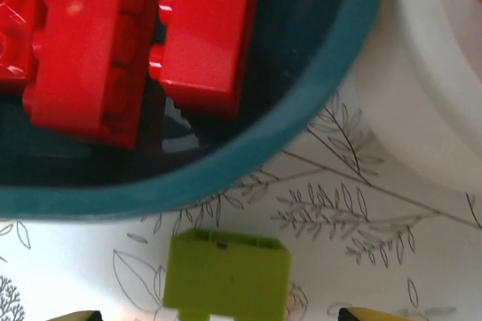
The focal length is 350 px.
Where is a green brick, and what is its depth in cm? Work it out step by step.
Position in the image: (227, 274)
Edge pixels: (166, 272), (288, 289)
Size in the image = √((288 - 166)² + (289 - 272)²) = 123 px
Physical size ≈ 3.1 cm
Depth = focal length × physical size / size in the image = 350 × 3.1 / 123 = 8.8 cm
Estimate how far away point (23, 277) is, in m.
0.126
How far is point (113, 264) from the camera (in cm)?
12.3
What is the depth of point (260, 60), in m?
0.116
